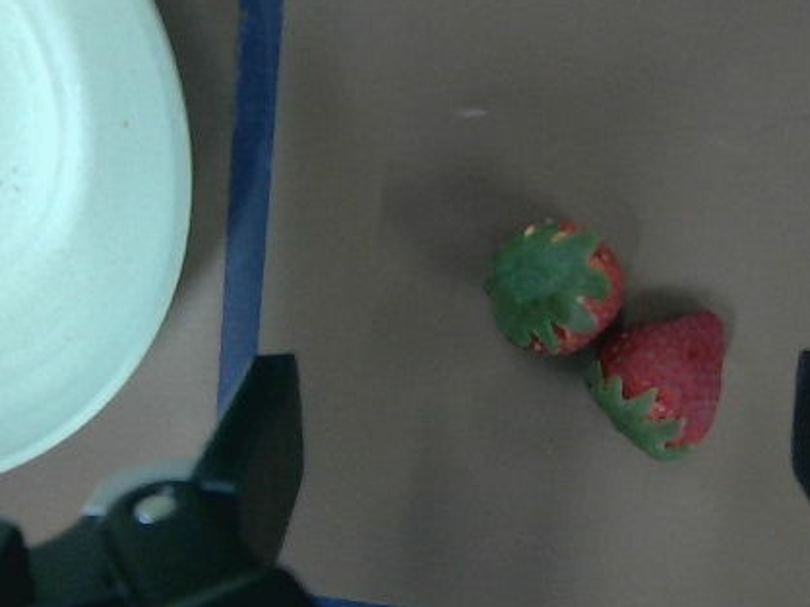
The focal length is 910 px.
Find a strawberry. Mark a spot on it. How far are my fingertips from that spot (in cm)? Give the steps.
Where the fingertips would meet: at (546, 390), depth ~ 15.9 cm
Strawberry: at (655, 373), depth ~ 20.5 cm
Forward = object depth - fingertip depth = 20.5 - 15.9 = 4.6 cm
Right of the fingertips ~ 2.8 cm
Down from the fingertips ~ 0.7 cm
Distance = sqrt(forward**2 + right**2 + down**2) = sqrt(4.6**2 + 2.8**2 + 0.7**2) = 5.4 cm
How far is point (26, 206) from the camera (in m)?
0.213
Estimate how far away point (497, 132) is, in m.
0.212
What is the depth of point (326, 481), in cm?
25.3
